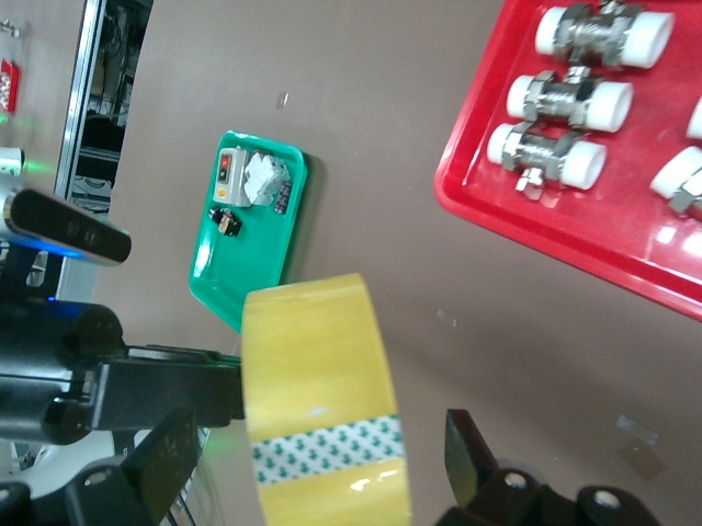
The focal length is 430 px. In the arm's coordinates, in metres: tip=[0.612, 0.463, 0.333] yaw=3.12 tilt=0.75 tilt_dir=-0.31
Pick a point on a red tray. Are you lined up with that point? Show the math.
Red tray: pixel (615, 230)
Going straight down, the gripper lands at: (325, 419)
Error right in the image ≈ 0.046 m
Error up in the image ≈ 0.106 m
Image right, in the arm's axes = (cos(yaw), sin(yaw)) = (cos(3.12), sin(3.12)) = (-1.000, 0.022)
Image up, in the arm's axes = (-sin(yaw), cos(yaw)) = (-0.022, -1.000)
Move = error right · image right + error up · image up = 0.046 · (-1.000, 0.022) + 0.106 · (-0.022, -1.000) = (-0.048, -0.105) m
Target = tip + move = (0.612, 0.463) + (-0.048, -0.105) = (0.564, 0.358) m
Length of the move = √((-0.048)² + (-0.105)²) = 0.115 m
Lined up (within 0.02 m)? 0.115 ≥ 0.02, so no
